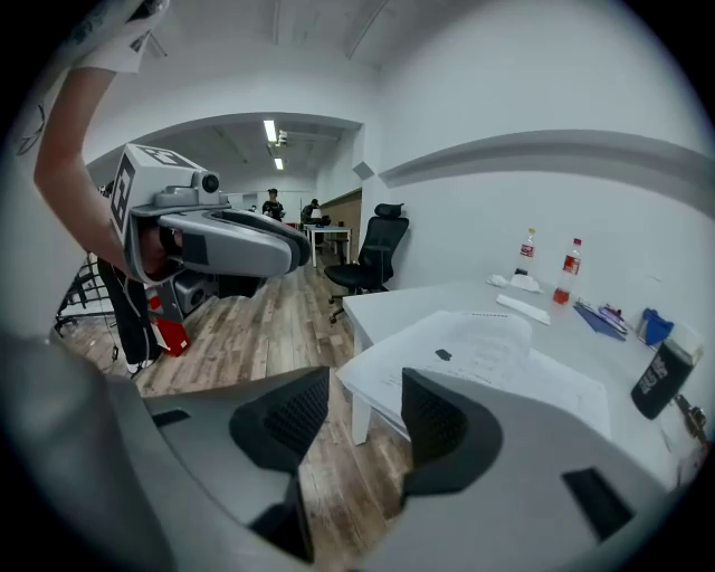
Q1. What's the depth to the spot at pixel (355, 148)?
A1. About 6.1 feet.

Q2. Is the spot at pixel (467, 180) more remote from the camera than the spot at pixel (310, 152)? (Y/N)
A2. N

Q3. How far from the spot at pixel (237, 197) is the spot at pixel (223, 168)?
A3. Straight line: 3.7 feet.

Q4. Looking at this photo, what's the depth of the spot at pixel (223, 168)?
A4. 13.3 feet.

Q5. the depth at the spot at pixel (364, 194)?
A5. Approximately 7.1 feet.

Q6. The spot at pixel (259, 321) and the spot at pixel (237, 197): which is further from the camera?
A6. The spot at pixel (237, 197) is farther.

